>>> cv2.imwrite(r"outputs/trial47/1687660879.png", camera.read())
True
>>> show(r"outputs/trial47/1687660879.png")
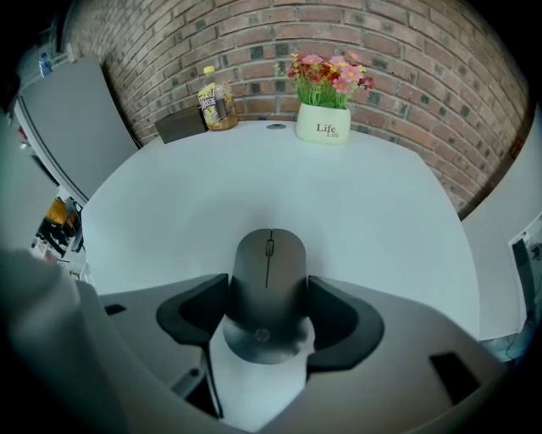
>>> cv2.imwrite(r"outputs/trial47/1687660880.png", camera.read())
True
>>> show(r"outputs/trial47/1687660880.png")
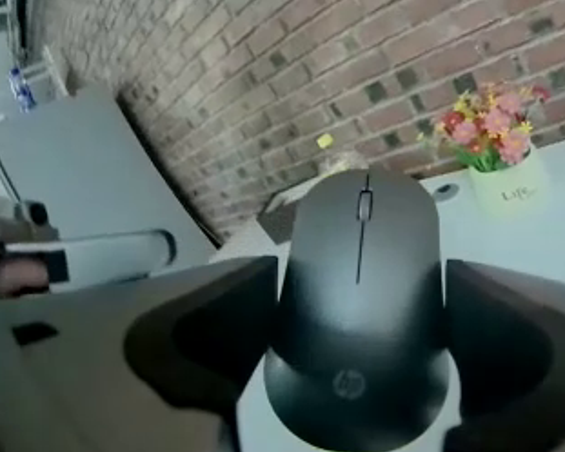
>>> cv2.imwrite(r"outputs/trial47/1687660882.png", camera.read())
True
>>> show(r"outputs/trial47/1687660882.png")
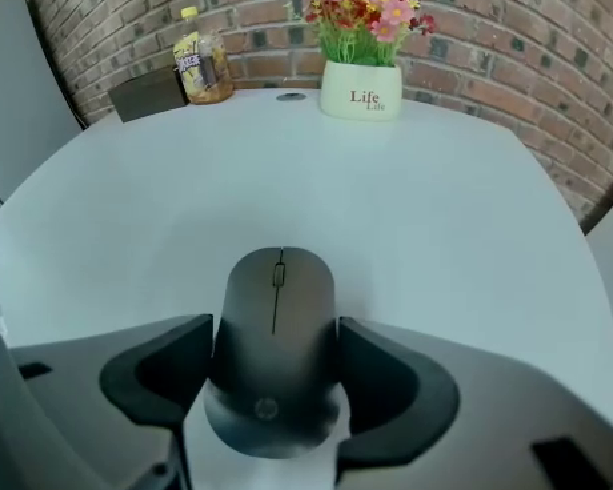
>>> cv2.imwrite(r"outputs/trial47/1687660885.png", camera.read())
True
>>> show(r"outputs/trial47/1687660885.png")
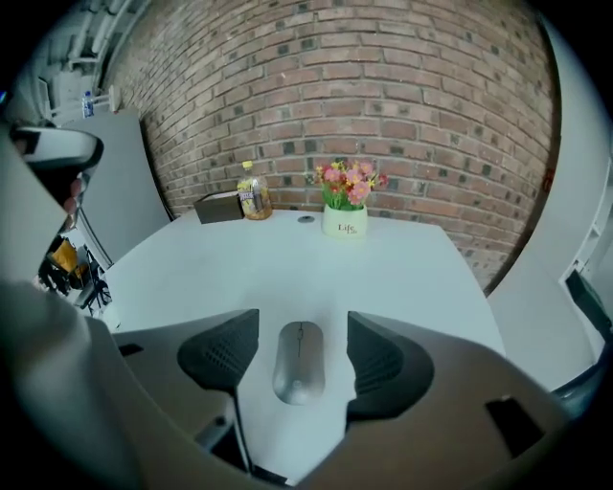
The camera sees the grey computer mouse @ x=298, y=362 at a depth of 0.143 m.
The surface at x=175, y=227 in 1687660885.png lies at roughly 0.554 m from the camera.
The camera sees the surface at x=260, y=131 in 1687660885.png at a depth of 0.436 m.
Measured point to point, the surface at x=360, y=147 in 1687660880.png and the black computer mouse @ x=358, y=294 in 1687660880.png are 0.596 m apart.
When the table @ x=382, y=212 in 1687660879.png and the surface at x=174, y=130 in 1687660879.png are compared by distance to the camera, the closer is the table @ x=382, y=212 in 1687660879.png.
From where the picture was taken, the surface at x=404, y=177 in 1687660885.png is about 0.402 m away.
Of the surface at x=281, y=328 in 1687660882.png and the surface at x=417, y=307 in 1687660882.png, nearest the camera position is the surface at x=281, y=328 in 1687660882.png.
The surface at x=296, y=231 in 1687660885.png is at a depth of 0.431 m.
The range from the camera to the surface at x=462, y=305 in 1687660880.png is 0.076 m.
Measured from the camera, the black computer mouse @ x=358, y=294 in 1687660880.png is 0.088 m away.
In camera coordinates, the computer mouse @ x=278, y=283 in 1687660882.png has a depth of 0.108 m.
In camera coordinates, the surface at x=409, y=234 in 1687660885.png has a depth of 0.384 m.
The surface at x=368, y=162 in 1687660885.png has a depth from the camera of 0.412 m.
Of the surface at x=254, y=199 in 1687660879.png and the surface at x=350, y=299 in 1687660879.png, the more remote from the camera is the surface at x=254, y=199 in 1687660879.png.
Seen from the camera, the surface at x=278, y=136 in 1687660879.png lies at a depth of 0.295 m.
